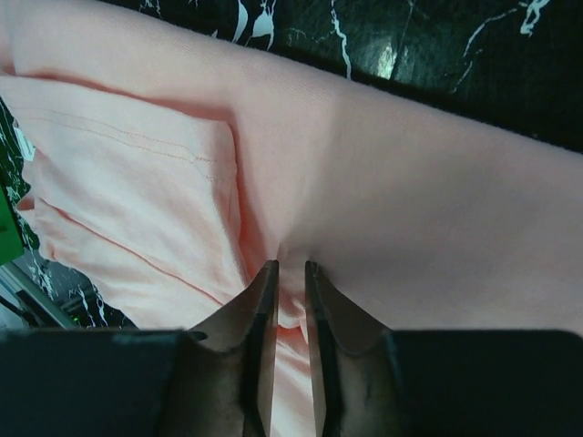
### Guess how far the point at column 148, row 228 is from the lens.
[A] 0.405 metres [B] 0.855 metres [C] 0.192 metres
[C]

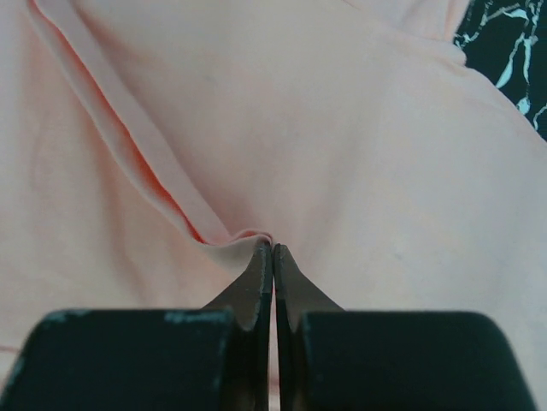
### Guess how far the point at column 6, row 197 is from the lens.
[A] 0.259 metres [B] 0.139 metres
[B]

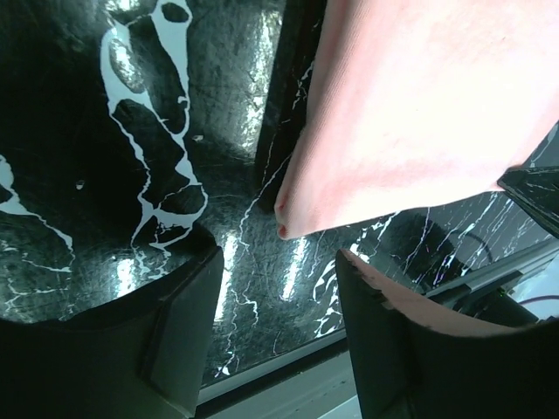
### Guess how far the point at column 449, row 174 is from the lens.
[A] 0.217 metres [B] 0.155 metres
[A]

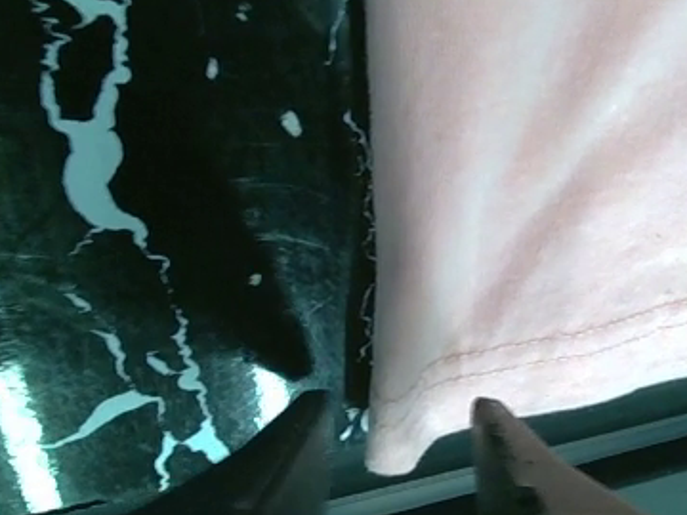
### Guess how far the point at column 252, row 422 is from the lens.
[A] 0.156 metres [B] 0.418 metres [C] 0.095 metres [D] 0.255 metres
[A]

